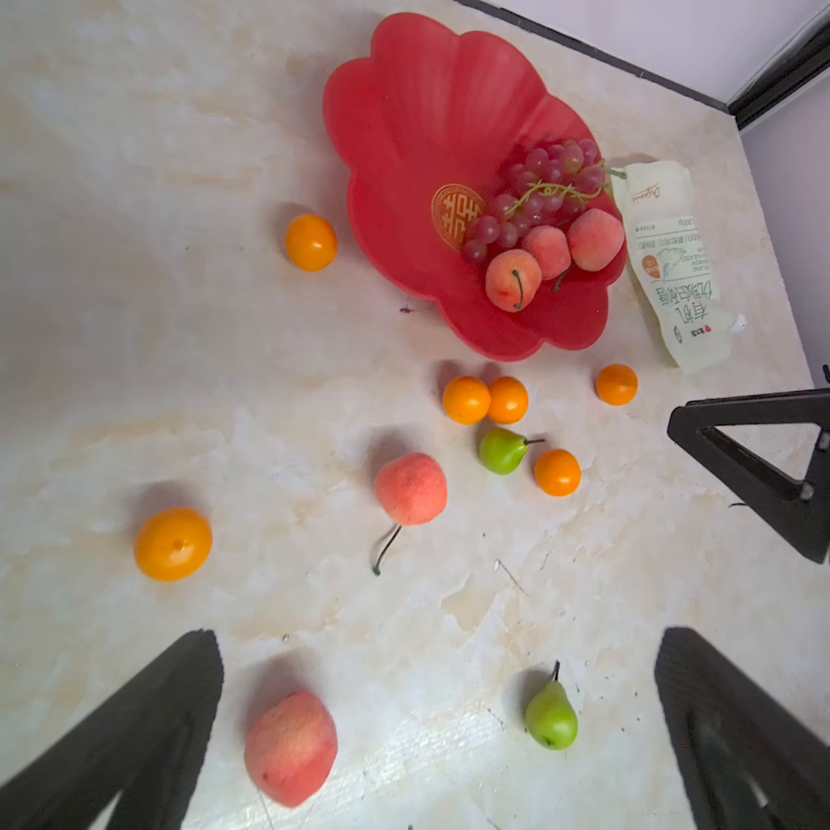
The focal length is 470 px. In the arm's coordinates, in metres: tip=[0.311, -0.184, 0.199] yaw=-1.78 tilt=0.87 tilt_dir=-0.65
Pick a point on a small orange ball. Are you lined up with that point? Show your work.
Small orange ball: at (171, 548)
Going straight down, the gripper lands at: (274, 593)
Error right in the picture ≈ -0.052 m
Error up in the picture ≈ 0.023 m
Picture right, in the arm's axes = (cos(yaw), sin(yaw)) = (cos(-1.78), sin(-1.78)) = (-0.208, -0.978)
Picture up, in the arm's axes = (-sin(yaw), cos(yaw)) = (0.978, -0.208)
Move = error right × picture right + error up × picture up = -0.052 × (-0.208, -0.978) + 0.023 × (0.978, -0.208) = (0.033, 0.046) m
Goal = tip + move = (0.311, -0.184) + (0.033, 0.046) = (0.344, -0.138) m
Distance to move = √(0.033² + 0.046²) = 0.057 m
Lined up (within 0.02 m)? 0.057 ≥ 0.02, so no
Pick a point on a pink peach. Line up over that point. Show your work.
Pink peach: at (595, 234)
Going straight down, the gripper lands at: (274, 593)
Error right in the picture ≈ 0.205 m
Error up in the picture ≈ 0.236 m
Picture right, in the arm's axes = (cos(yaw), sin(yaw)) = (cos(-1.78), sin(-1.78)) = (-0.208, -0.978)
Picture up, in the arm's axes = (-sin(yaw), cos(yaw)) = (0.978, -0.208)
Move = error right × picture right + error up × picture up = 0.205 × (-0.208, -0.978) + 0.236 × (0.978, -0.208) = (0.188, -0.250) m
Goal = tip + move = (0.311, -0.184) + (0.188, -0.250) = (0.499, -0.434) m
Distance to move = √(0.188² + (-0.250)²) = 0.313 m
Already lined up (within 0.02 m)? 0.313 ≥ 0.02, so no
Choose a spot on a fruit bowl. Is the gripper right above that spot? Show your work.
Fruit bowl: at (434, 108)
Going straight down, the gripper lands at: (274, 593)
Error right in the picture ≈ 0.087 m
Error up in the picture ≈ 0.332 m
Picture right, in the arm's axes = (cos(yaw), sin(yaw)) = (cos(-1.78), sin(-1.78)) = (-0.208, -0.978)
Picture up, in the arm's axes = (-sin(yaw), cos(yaw)) = (0.978, -0.208)
Move = error right × picture right + error up × picture up = 0.087 × (-0.208, -0.978) + 0.332 × (0.978, -0.208) = (0.307, -0.154) m
Goal = tip + move = (0.311, -0.184) + (0.307, -0.154) = (0.618, -0.338) m
Distance to move = √(0.307² + (-0.154)²) = 0.343 m
Lined up (within 0.02 m)? 0.343 ≥ 0.02, so no
